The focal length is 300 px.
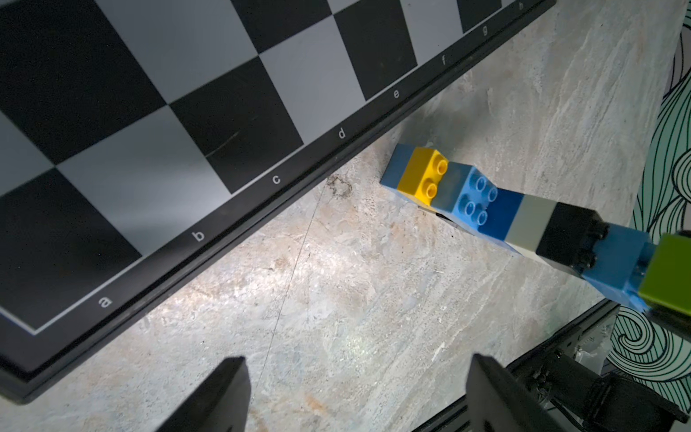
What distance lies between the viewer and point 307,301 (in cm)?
21.6

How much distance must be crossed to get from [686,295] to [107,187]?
0.264 meters

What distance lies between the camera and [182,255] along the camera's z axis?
0.129 m

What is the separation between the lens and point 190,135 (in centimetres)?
11.8

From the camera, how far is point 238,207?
0.443ft

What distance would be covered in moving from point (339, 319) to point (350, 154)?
132 mm

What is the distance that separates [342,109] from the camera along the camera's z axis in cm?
14.7

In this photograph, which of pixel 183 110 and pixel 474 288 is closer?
pixel 183 110

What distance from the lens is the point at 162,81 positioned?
10.9 centimetres

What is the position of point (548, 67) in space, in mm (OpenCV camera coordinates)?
(206, -141, 289)

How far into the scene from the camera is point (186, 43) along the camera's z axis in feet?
0.360

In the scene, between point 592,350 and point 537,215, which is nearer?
point 537,215

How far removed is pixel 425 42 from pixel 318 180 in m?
0.095

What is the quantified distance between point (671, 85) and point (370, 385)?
0.698 metres

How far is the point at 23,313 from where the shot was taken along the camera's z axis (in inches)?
4.29

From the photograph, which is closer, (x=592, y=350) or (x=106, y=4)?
(x=106, y=4)

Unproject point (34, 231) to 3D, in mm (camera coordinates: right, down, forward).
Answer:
(-104, 4, 104)

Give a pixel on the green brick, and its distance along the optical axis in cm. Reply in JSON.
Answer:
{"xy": [678, 275], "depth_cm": 14.9}
